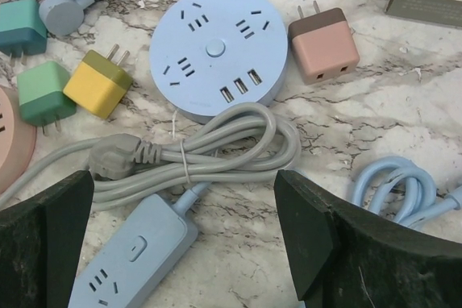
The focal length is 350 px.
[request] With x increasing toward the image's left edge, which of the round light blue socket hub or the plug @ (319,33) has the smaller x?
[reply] the plug
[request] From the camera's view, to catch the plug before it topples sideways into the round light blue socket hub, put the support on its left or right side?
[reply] left
